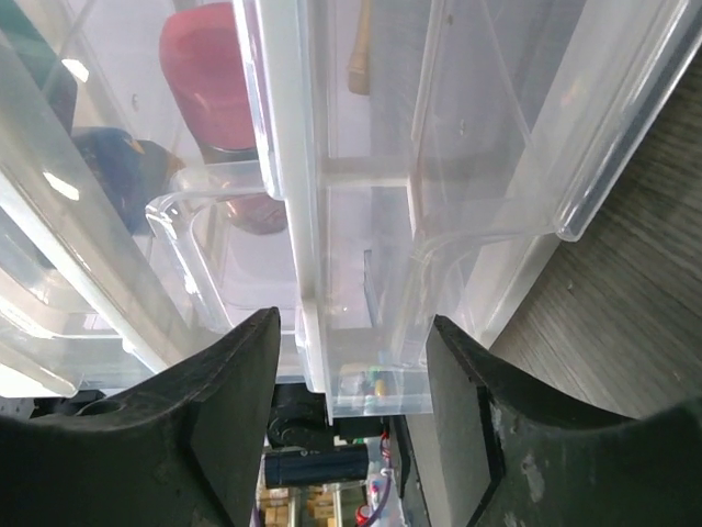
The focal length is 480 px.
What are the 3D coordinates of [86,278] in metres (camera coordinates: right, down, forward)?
(-0.074, 0.004, 0.133)

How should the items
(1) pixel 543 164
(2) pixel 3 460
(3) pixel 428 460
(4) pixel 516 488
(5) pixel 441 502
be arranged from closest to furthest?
(2) pixel 3 460 → (4) pixel 516 488 → (1) pixel 543 164 → (5) pixel 441 502 → (3) pixel 428 460

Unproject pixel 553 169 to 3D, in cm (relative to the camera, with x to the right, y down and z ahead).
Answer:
(5.0, -2.3, 11.6)

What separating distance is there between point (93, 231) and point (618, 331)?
143mm

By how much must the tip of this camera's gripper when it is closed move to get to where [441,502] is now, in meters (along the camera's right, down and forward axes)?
(0.068, 0.162, 0.203)

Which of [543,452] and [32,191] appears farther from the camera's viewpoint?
[32,191]

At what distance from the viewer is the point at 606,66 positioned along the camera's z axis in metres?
0.096

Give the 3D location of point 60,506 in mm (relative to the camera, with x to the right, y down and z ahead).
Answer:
(-28, 24, 46)

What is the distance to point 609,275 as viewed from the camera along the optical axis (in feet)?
0.407

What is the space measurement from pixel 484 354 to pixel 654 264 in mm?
45

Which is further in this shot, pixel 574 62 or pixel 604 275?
pixel 604 275

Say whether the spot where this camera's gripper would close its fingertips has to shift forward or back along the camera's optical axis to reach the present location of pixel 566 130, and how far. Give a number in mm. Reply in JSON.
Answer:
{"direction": "back", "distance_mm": 42}

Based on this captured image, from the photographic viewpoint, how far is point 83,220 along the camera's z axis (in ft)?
0.414

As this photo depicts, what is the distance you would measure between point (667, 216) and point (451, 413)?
64 millimetres

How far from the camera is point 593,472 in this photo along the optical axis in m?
0.048

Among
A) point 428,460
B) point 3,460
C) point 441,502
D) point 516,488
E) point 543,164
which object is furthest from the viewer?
point 428,460

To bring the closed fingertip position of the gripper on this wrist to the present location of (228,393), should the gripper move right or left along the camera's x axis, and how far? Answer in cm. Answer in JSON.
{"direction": "left", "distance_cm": 2.3}

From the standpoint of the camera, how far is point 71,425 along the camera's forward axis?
4.7 centimetres

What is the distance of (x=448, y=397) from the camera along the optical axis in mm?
107

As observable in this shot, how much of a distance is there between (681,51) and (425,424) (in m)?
0.353

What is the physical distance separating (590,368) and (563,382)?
18 millimetres

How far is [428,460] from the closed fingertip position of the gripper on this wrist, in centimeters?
28.9

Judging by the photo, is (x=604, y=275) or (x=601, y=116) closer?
(x=601, y=116)

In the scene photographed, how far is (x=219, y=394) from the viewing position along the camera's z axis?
0.278ft

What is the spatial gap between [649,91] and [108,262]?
0.474 ft

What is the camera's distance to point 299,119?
9.1cm

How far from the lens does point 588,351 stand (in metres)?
0.136
